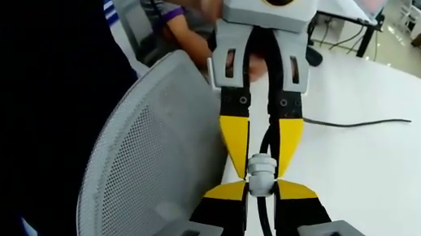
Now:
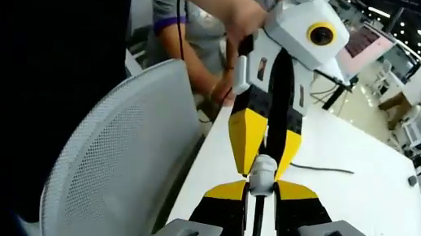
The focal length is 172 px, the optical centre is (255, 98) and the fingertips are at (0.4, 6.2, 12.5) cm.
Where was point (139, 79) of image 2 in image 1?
[139, 85]
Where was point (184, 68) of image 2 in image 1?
[186, 58]
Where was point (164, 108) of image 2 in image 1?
[179, 105]
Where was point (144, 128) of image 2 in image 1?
[168, 128]
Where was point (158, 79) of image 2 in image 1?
[161, 79]
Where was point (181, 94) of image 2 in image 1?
[192, 85]
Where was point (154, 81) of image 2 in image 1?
[157, 82]
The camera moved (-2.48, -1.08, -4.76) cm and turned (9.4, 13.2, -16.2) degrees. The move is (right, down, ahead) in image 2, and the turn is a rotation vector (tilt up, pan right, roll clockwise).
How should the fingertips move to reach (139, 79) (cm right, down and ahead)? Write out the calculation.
In image 1: (139, 85)
Lens distortion: significant, but it mostly cancels in the depth
Without the rotation = (139, 85) rotated by (-9.4, -13.2, 16.2) degrees = (79, 69)
Parallax in x = 79 - 139 = -60 px
Pixels from centre = 79 - 255 = -176 px
Depth = (focal length * move right - pixels from centre * move ahead) / parallax = (172 * (-2.48) - (-176) * (-4.76)) / (-60) = (-426.56 - 837.76) / (-60) = -1264.32 / (-60) = 21.1 cm
Right of the camera ~ -17.1 cm
Down from the camera ~ -2.8 cm
Offset = (right, down, depth) - fingertips = (-17.1, -2.8, 21.1) - (0.4, 6.2, 12.5) = (-17.5, -9.0, 8.6) cm
Would the fingertips close on that exact spot? no
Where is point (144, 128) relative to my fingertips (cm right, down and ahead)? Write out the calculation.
In image 1: (168, 128)
Lens distortion: too large to triangulate
Depth by eye ~ 23.6 cm
Right of the camera ~ -18.2 cm
Down from the camera ~ 5.0 cm
Offset = (right, down, depth) - fingertips = (-18.2, 5.0, 23.6) - (0.4, 6.2, 12.5) = (-18.6, -1.2, 11.1) cm
Would the fingertips close on that exact spot? no
